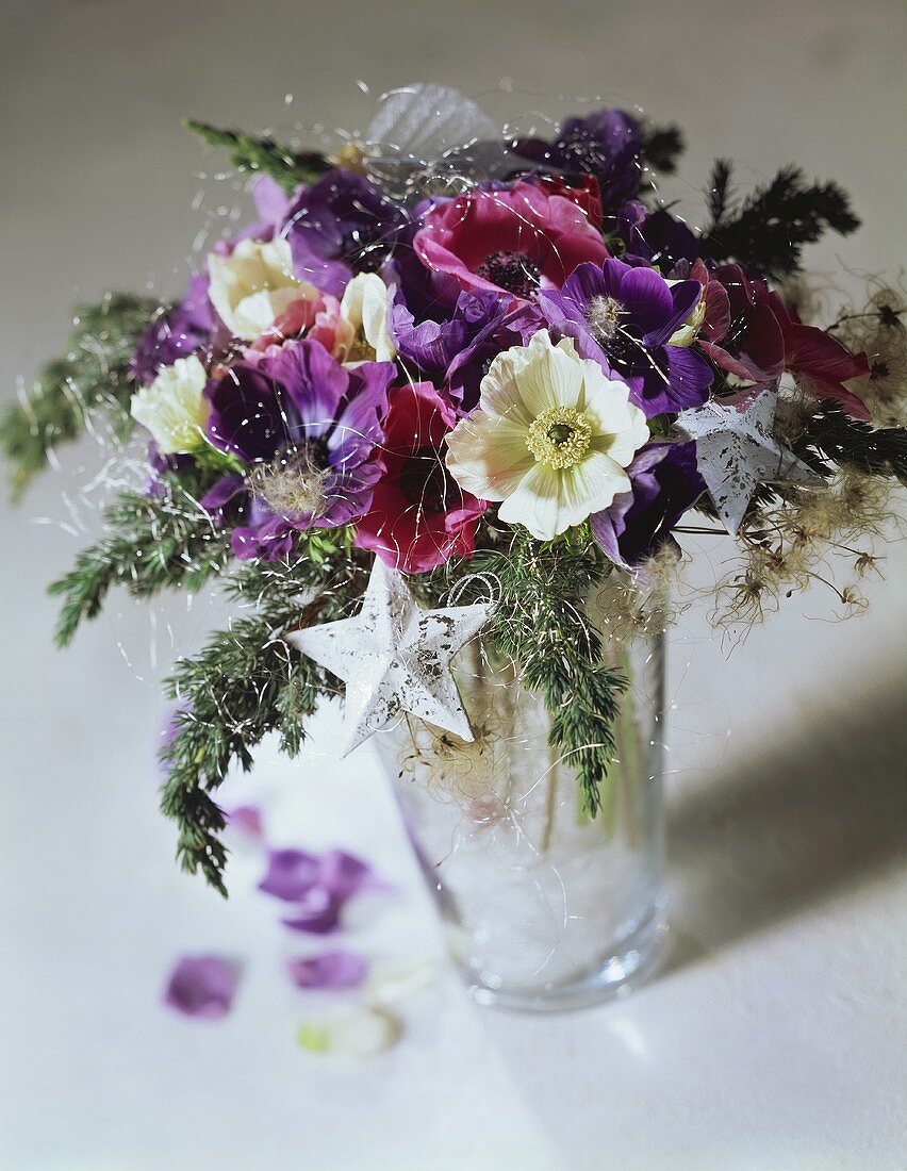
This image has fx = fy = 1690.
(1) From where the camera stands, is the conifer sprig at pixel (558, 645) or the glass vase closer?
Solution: The conifer sprig is nearer.
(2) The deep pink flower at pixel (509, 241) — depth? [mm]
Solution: About 650 mm.
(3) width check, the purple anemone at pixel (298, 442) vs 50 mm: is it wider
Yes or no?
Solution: yes
